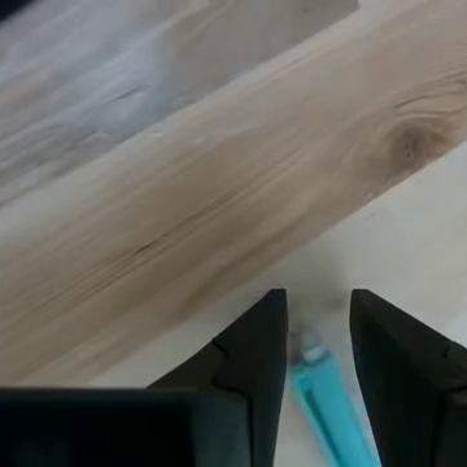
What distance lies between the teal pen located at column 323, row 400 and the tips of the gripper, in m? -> about 0.023 metres
